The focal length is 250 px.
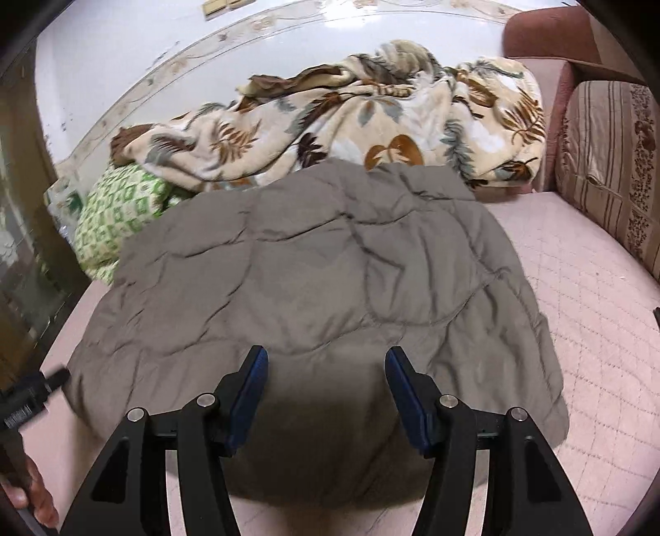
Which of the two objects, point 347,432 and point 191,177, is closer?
point 347,432

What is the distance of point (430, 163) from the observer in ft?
1.185

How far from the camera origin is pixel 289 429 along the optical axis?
0.117 m

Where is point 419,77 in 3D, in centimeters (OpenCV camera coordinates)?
(22.4, -49.2, 42.3)

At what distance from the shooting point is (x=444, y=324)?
146 mm

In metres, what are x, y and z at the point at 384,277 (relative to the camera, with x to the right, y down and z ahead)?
(0.040, -0.004, 0.170)

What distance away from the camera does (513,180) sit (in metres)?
0.340

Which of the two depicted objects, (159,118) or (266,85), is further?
(159,118)

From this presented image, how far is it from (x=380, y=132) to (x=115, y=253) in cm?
70.5

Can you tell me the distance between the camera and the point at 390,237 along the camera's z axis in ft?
0.617

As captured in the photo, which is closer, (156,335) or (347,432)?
(347,432)

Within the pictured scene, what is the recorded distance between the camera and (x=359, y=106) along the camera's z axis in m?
0.398

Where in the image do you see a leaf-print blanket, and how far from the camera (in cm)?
(351, 120), 39.8 cm

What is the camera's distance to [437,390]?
80 millimetres

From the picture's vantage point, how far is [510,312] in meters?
0.127

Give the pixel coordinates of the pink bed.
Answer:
(598,322)

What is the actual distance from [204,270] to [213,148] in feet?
1.195

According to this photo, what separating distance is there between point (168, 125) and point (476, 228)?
740 mm

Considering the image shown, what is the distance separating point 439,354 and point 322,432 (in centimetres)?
8.1

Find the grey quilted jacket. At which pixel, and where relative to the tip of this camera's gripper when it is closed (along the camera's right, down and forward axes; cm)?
(314,280), offset (-0.9, -3.9, 4.5)
